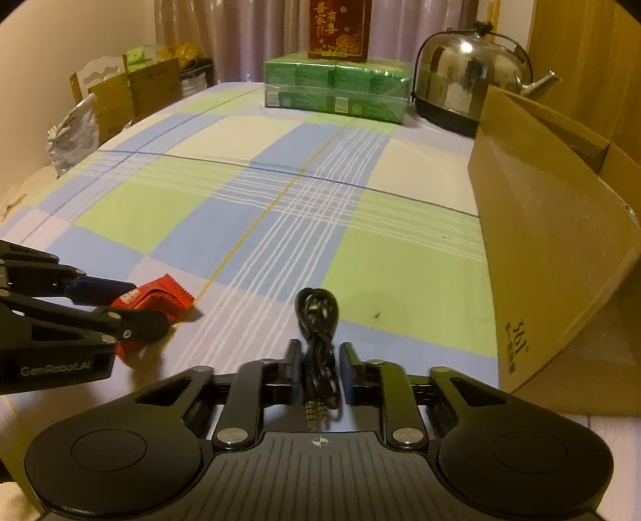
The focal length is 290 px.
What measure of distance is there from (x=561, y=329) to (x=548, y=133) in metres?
0.120

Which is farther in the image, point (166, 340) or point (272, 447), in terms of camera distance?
point (166, 340)

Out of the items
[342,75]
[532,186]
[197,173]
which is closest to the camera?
[532,186]

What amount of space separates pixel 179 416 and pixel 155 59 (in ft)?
5.271

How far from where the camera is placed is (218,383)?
0.083 metres

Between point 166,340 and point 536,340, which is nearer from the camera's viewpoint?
point 536,340

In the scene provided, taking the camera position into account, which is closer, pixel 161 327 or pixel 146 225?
pixel 161 327

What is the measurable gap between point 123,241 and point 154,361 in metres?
0.136

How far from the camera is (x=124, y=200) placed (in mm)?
280

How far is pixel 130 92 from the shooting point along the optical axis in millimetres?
827

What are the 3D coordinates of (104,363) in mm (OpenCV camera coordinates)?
(-91, 36, 101)

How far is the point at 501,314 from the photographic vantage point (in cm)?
18.1

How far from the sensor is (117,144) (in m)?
0.402

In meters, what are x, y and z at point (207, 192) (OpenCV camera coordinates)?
(-0.115, -0.089, 0.289)

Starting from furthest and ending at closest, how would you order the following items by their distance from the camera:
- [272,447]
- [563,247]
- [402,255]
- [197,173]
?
1. [197,173]
2. [402,255]
3. [563,247]
4. [272,447]

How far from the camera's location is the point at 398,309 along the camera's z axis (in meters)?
0.196

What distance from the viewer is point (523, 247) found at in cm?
16.2

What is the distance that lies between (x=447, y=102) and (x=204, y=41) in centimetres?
156.3

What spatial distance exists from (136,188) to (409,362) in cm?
34.0

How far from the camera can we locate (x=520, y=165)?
0.578 ft

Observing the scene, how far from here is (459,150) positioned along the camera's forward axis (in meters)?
0.406

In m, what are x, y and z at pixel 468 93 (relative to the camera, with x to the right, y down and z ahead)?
(0.273, -0.335, 0.419)

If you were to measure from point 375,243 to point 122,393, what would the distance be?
215 mm
